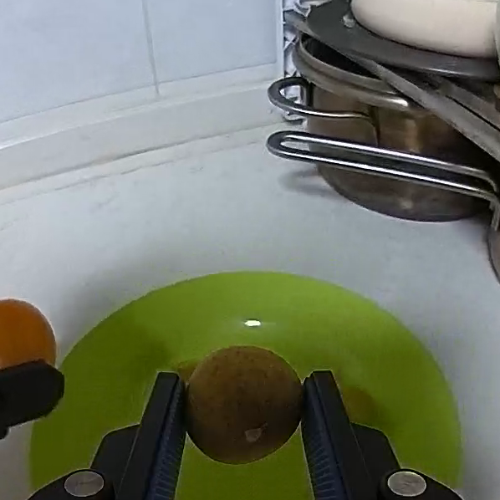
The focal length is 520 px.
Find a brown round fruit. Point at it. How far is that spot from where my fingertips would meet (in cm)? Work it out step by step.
Where the fingertips would meet: pixel (248, 389), depth ~ 12.9 cm
Brown round fruit: pixel (242, 406), depth ~ 10.9 cm
Forward = object depth - fingertip depth = 10.9 - 12.9 = -2.0 cm
Right of the fingertips ~ -0.1 cm
Down from the fingertips ~ -0.2 cm
Straight-line distance = sqrt(forward**2 + right**2 + down**2) = sqrt((-2.0)**2 + (-0.1)**2 + (-0.2)**2) = 2.0 cm
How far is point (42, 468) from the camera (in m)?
0.229
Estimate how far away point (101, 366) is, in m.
0.284
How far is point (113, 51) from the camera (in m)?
0.441
